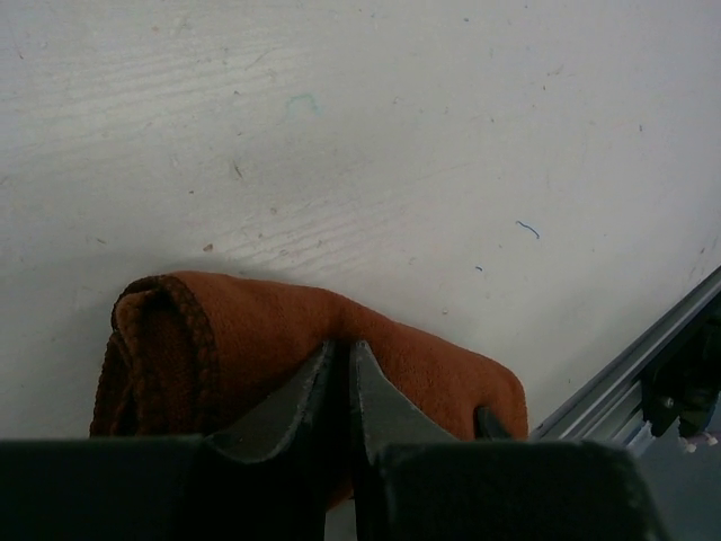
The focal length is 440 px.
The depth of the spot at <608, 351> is 330 millimetres.
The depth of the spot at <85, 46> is 127 millimetres.
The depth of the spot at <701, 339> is 387 millimetres.
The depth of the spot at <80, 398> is 141 millimetres.
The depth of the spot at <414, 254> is 209 millimetres.
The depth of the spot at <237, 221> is 160 millimetres.
